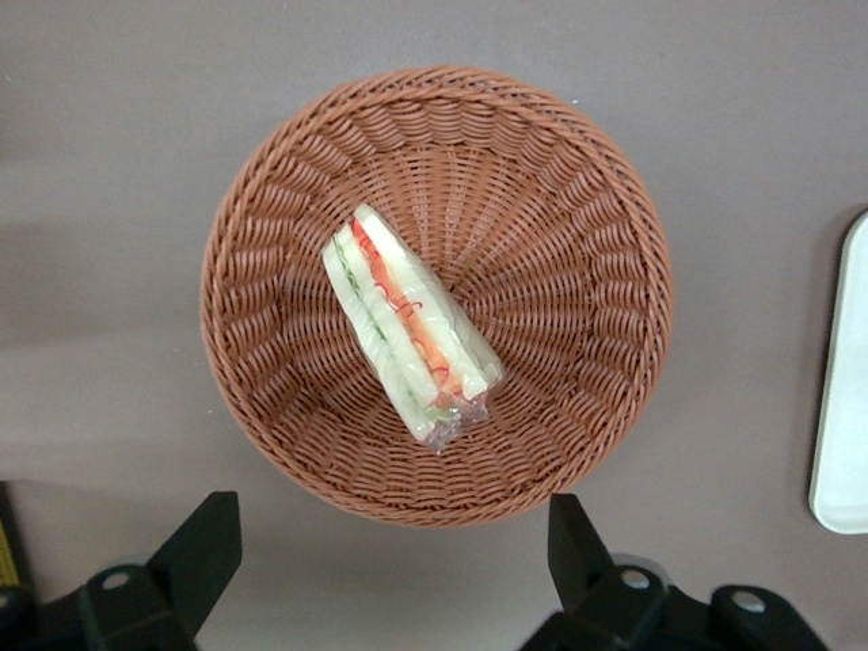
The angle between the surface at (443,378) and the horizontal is 36 deg.
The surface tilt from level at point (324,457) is 59 deg.
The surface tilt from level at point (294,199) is 63 deg.
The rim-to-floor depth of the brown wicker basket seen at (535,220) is 4 centimetres.
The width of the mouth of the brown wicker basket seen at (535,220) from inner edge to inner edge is 27 centimetres.
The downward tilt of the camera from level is 75 deg.
